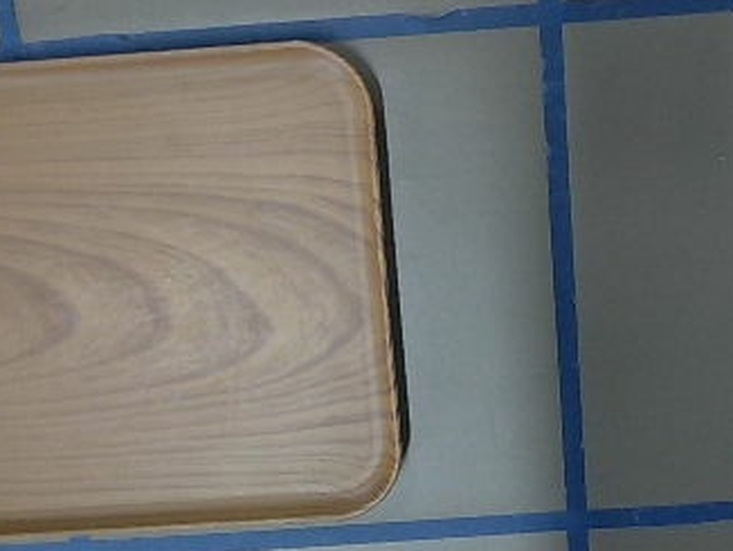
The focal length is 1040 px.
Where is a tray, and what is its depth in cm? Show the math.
Position in the image: (64, 293)
Endpoints: (40, 63), (73, 530)
Apparent span = sqrt((73 - 40)^2 + (530 - 63)^2) = 468 px
Physical span: about 22.5 cm
Distance = focal length * physical span / apparent span = 1040 * 22.5 / 468 = 50.0 cm
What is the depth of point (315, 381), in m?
0.491
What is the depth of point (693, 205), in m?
0.476
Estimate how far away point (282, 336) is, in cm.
48.8
